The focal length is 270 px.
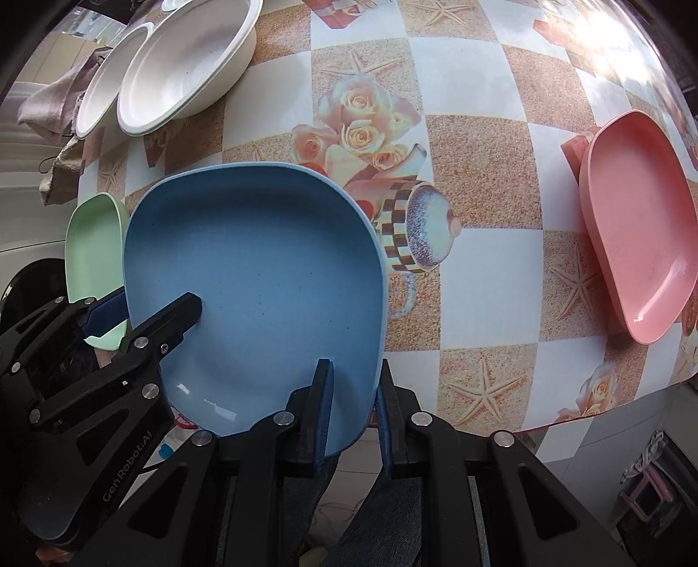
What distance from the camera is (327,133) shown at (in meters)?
0.155

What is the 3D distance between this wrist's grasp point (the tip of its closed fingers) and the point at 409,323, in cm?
5.9

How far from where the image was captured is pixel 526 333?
160 mm

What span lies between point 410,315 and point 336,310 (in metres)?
0.071

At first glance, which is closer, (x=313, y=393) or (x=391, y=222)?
(x=313, y=393)

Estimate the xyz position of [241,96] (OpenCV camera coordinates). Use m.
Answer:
(-0.087, -0.158, 0.154)

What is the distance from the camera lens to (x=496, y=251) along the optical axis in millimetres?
154

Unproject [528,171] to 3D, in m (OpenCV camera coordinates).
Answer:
(0.120, -0.086, 0.139)

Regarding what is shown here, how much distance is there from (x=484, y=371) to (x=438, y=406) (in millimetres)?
42

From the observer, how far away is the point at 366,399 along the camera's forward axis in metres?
0.109

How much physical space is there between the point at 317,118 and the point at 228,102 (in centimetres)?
8.2

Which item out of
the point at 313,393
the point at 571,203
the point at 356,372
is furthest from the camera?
the point at 571,203

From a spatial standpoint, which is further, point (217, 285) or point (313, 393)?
point (217, 285)

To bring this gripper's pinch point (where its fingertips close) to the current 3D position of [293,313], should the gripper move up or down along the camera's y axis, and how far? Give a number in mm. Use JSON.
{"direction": "up", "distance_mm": 29}

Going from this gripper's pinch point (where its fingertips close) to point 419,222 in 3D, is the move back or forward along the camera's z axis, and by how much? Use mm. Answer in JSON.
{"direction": "forward", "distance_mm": 30}

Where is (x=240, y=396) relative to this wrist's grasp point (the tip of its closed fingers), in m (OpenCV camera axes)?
(-0.066, 0.021, 0.011)

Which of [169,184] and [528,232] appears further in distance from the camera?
[528,232]

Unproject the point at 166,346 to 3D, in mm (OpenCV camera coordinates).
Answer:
(-82, 21, 97)

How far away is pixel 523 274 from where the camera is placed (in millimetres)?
154

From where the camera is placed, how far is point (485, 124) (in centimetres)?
13.8

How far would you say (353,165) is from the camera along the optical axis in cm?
15.8

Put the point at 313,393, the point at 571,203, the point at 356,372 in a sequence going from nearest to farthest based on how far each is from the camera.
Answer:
the point at 313,393 < the point at 356,372 < the point at 571,203

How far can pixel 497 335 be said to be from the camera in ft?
0.536

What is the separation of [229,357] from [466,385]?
15.7 cm

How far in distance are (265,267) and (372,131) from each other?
0.113 m

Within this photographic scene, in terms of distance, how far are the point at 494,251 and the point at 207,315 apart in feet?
0.582

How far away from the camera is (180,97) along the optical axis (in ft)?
0.517
